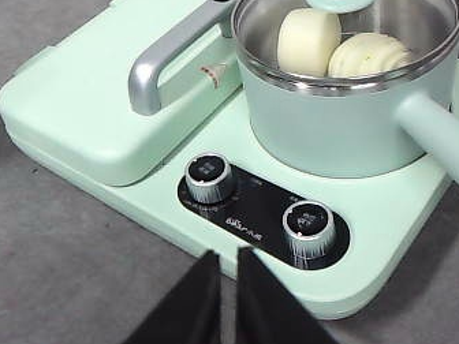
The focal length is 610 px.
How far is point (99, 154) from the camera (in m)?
0.45
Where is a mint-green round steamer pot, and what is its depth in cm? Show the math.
Pixel: (358, 127)
Opposite edges: (258, 136), (455, 63)
Span in pixels = sqrt((455 - 258)^2 + (136 - 63)^2) = 210 px
Real span ≈ 14.6 cm
Distance = focal length * real span / span in pixels = 610 * 14.6 / 210 = 42.4 cm
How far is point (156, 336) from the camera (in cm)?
8.7
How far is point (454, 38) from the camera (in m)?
0.39
